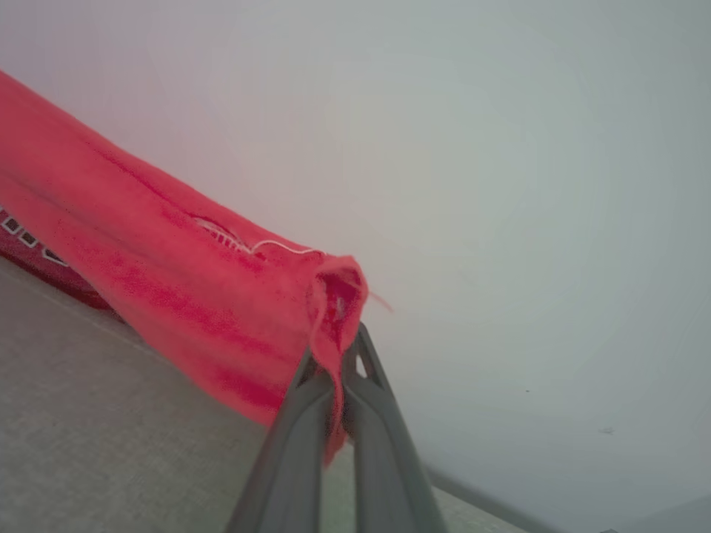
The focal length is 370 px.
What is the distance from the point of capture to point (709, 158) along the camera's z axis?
0.147 meters

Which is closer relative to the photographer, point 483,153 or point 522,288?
point 483,153

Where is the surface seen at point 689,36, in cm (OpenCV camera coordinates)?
(11.6, -8.0, 12.7)

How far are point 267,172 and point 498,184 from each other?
11.8cm

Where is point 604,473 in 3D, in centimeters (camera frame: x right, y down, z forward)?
(18.4, 15.3, 27.5)

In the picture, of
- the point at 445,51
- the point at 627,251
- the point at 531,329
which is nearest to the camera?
the point at 445,51

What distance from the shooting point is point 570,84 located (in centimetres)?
14.4

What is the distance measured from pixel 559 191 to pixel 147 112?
0.704 ft

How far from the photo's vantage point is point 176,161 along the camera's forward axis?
8.29 inches

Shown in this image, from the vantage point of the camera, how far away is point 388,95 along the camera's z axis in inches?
6.40

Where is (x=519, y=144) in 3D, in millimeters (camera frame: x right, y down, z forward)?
(70, -52, 162)

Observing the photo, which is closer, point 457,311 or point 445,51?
point 445,51

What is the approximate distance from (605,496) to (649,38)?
320 millimetres

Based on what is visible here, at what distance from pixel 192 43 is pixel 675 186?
22.3cm

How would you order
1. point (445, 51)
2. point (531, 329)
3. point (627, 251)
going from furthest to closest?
point (531, 329) → point (627, 251) → point (445, 51)

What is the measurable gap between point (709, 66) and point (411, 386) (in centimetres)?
23.1

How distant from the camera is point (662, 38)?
129mm

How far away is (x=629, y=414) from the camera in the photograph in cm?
23.7

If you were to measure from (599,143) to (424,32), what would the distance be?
0.278 feet

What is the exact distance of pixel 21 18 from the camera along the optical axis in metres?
0.179

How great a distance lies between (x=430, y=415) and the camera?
0.287 m

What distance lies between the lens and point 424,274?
21.4 cm

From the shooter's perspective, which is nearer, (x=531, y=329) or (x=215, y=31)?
(x=215, y=31)
